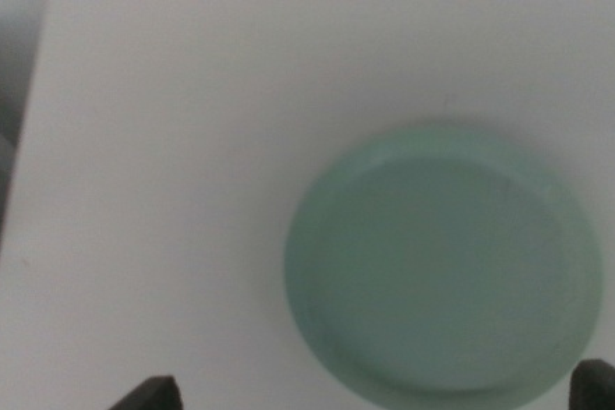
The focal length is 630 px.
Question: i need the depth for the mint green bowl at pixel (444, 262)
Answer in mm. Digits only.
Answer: 381

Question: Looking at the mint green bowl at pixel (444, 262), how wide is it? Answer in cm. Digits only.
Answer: 18.2

